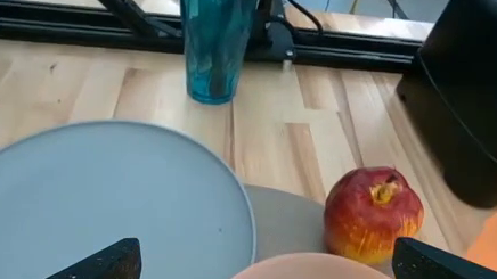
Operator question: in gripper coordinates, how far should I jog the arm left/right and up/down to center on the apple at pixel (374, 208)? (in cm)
9.2 right and 5.5 down

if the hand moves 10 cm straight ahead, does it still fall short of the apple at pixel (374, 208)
yes

